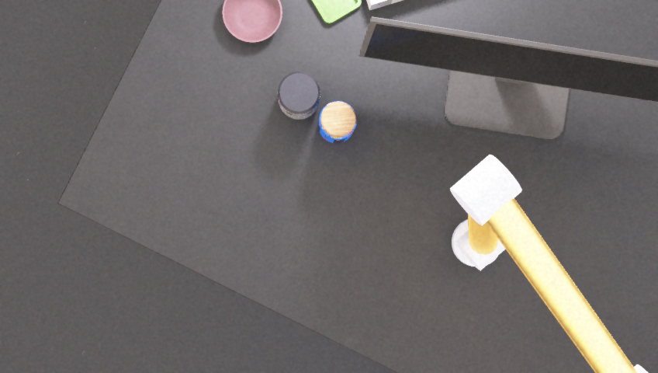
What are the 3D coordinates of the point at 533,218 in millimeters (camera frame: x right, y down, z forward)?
(371, 58, 2243)

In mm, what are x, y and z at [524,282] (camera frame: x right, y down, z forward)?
(354, 174, 2238)

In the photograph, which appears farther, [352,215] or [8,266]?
[8,266]

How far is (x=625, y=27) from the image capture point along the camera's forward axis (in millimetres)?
2261

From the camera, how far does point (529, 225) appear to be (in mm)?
1705

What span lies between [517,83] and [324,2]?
14.92 inches

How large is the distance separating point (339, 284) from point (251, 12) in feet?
1.70

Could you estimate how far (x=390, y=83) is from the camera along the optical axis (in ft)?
7.37

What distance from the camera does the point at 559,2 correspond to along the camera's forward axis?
226.0cm

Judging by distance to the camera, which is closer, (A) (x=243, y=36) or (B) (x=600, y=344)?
(B) (x=600, y=344)

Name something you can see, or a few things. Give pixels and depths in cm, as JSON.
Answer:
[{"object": "can", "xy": [299, 95], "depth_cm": 213.1}, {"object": "jar", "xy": [337, 122], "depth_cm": 211.3}]

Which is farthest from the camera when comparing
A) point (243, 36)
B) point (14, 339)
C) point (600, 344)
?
point (14, 339)

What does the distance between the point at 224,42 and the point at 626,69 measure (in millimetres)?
747

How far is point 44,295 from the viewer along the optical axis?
287.0 centimetres

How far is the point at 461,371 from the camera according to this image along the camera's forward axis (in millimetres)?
2229

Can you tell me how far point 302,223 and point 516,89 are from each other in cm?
45.8

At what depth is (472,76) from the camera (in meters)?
2.24

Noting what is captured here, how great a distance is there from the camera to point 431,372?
2.23 meters
